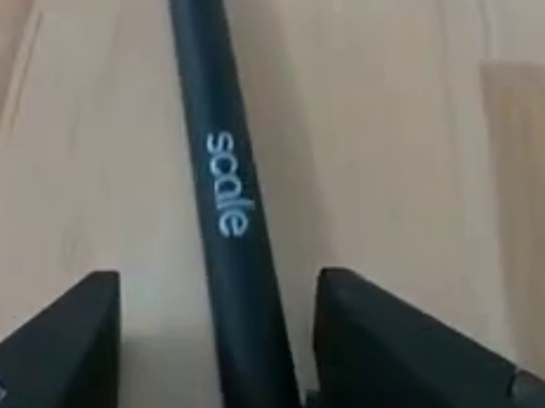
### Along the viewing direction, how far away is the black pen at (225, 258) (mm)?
94 millimetres

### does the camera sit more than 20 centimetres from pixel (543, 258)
no

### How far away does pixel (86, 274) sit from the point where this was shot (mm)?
101 millimetres

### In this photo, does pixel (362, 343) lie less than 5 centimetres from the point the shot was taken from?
no

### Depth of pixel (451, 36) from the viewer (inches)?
4.8 inches

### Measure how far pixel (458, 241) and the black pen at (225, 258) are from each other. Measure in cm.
3.1 centimetres

